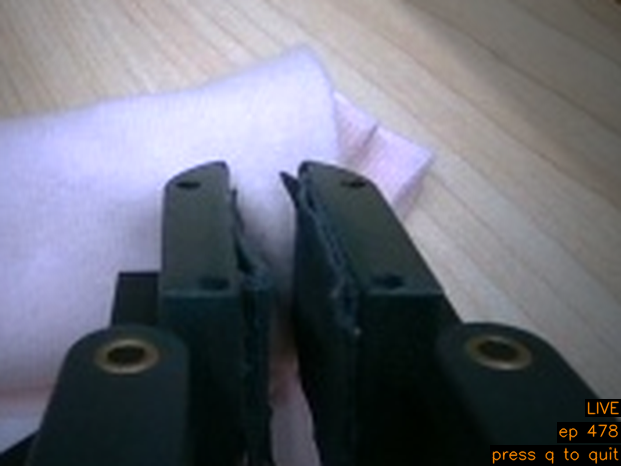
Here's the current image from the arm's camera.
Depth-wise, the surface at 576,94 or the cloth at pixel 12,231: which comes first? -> the cloth at pixel 12,231
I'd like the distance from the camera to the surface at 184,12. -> 15.7 centimeters
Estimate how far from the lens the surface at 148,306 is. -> 7.6 centimeters
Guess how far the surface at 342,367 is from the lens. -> 7.1 centimeters
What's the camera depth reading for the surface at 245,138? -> 9.6 centimeters
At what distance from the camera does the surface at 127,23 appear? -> 15.4 centimeters
